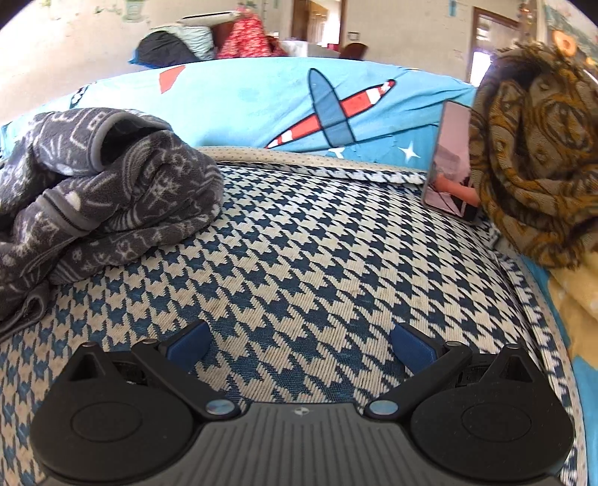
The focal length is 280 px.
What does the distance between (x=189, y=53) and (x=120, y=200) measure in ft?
5.292

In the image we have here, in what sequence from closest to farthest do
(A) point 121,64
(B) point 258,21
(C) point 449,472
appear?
(C) point 449,472 → (B) point 258,21 → (A) point 121,64

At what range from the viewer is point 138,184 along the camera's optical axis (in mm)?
140

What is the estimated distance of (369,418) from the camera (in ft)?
0.176

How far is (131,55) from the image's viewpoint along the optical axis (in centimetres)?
119.6

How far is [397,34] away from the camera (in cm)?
256.5

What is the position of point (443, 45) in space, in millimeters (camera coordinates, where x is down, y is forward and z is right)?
(-2696, 2377, 1790)

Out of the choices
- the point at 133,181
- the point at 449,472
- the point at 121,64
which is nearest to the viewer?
the point at 449,472

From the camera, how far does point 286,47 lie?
48.66 inches

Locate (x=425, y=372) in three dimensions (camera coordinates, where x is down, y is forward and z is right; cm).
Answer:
(3.2, 6.9, 3.5)

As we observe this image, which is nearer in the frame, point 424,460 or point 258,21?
point 424,460

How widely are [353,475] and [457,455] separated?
0.020 m

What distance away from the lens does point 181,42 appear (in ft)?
3.631

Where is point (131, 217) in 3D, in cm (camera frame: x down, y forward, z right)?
(-2.5, 14.3, -10.1)

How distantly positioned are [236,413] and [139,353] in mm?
41

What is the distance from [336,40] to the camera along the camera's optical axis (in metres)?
3.032

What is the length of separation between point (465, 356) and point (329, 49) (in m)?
2.178

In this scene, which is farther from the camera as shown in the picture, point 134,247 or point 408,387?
point 134,247

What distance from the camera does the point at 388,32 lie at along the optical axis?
2604mm

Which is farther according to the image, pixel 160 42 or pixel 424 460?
pixel 160 42

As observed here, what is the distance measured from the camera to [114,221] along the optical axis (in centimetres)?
13.8

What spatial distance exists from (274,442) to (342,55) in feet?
6.696

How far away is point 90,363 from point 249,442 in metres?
0.061
